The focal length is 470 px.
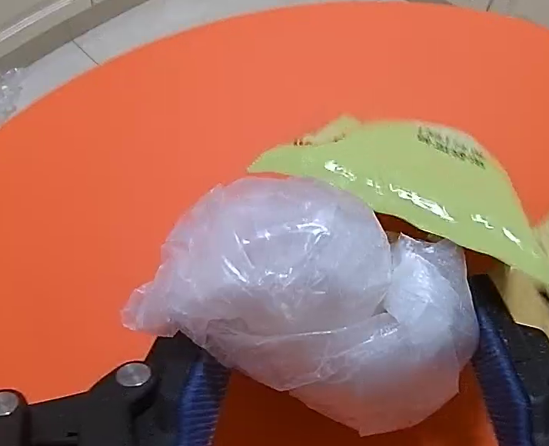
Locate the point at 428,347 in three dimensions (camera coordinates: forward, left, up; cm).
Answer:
(9.2, -3.0, -2.6)

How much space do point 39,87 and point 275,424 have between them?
3.516ft

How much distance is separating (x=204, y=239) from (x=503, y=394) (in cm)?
6.6

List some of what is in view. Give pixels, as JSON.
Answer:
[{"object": "crumpled clear plastic bag", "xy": [305, 301]}]

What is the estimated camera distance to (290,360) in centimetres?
9.1

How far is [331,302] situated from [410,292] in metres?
0.018

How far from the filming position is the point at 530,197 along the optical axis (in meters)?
0.199

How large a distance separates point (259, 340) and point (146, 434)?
28 millimetres

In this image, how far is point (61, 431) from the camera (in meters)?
0.075

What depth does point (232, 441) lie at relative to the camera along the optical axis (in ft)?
0.451

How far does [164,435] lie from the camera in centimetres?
7.6

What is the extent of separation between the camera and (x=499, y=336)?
92 millimetres

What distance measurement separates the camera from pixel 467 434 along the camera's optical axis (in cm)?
14.1

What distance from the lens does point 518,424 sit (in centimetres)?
7.2

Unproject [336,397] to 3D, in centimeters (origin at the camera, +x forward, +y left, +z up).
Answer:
(9.6, -1.2, -3.7)

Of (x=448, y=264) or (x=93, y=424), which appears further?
(x=448, y=264)
